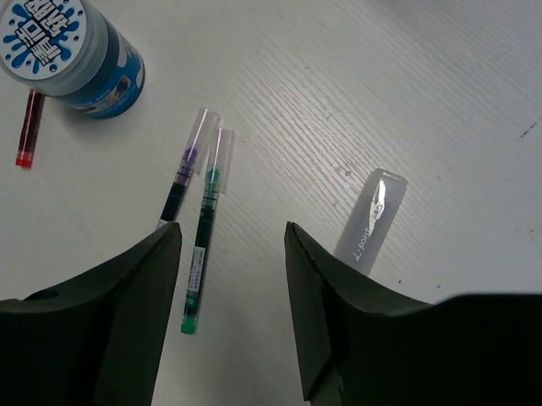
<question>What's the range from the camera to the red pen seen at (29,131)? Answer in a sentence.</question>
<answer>It's roughly 27.5 cm from the lens.</answer>
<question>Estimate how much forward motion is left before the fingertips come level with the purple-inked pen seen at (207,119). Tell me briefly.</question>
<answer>Roughly 11.7 cm ahead of the tips.</answer>
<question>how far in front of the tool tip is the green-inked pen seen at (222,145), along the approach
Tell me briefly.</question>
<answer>Close to 10.0 cm.</answer>
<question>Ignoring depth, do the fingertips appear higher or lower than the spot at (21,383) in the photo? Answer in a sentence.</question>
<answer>The fingertips are higher in the photo.</answer>
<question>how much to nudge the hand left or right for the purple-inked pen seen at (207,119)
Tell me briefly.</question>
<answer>2.3 cm left, approximately.</answer>
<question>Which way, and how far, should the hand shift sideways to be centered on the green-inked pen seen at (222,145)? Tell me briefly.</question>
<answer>1.2 cm left.</answer>
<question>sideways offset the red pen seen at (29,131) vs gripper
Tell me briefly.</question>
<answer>16.2 cm left.</answer>
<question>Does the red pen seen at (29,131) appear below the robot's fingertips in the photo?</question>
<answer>No.</answer>
